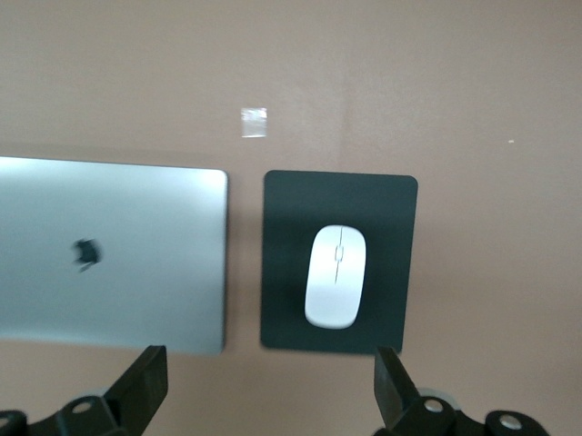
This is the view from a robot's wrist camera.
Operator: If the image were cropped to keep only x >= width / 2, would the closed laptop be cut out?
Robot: yes
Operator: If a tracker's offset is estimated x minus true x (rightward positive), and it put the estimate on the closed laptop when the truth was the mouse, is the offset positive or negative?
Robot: negative
